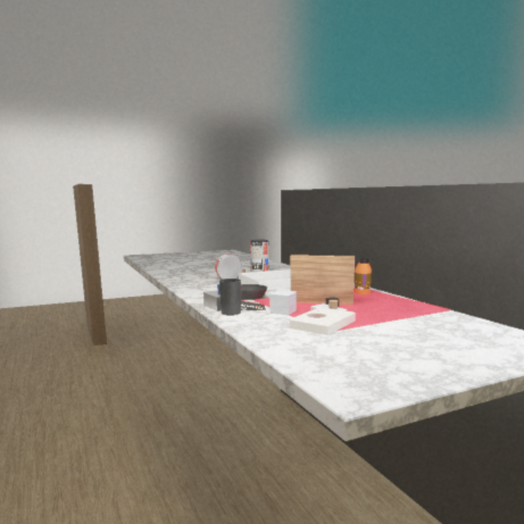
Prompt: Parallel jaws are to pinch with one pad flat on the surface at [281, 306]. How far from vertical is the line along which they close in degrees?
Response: 90°.

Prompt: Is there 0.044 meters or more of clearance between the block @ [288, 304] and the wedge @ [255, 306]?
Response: Nope.

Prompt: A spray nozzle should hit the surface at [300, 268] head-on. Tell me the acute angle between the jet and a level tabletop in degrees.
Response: 0°.

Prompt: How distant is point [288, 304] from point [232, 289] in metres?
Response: 0.132 meters.

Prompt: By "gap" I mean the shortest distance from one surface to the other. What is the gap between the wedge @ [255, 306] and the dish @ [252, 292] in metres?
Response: 0.045 meters.

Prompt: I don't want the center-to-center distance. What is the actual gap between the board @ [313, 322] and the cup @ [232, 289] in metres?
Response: 0.160 meters.

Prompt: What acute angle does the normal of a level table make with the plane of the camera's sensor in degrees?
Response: 8°.

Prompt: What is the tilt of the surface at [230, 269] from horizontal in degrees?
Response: 90°.

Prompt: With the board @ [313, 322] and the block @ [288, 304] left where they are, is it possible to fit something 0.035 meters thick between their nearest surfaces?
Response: Yep.

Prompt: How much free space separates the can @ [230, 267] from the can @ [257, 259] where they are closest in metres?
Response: 0.075 meters.

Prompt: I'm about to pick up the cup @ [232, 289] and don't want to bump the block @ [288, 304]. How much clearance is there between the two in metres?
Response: 0.066 meters.

